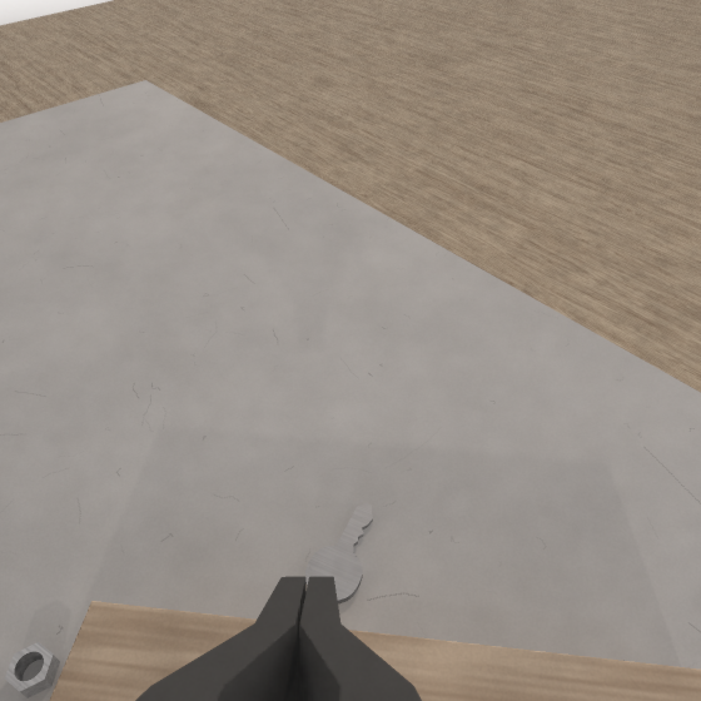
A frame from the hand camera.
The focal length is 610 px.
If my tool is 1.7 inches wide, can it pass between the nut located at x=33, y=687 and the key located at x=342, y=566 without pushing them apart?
Yes.

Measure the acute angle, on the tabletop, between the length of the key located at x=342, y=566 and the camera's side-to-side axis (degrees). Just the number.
65

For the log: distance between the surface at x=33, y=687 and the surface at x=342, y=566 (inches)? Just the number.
4.1

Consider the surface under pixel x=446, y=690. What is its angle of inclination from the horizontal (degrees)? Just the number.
0

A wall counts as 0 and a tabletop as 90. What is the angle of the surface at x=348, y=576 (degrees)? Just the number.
90

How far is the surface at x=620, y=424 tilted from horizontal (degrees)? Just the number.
0

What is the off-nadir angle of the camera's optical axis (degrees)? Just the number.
46

